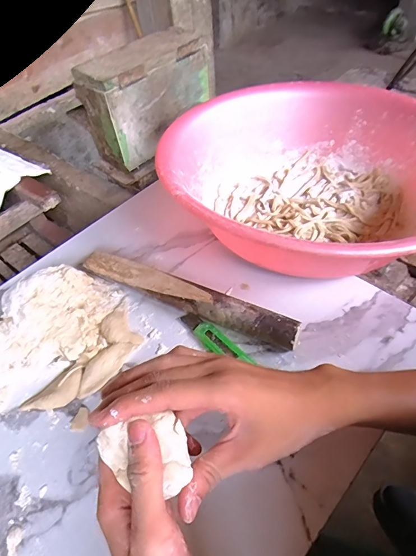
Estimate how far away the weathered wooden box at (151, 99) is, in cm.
98.1
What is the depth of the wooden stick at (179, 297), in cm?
46.2
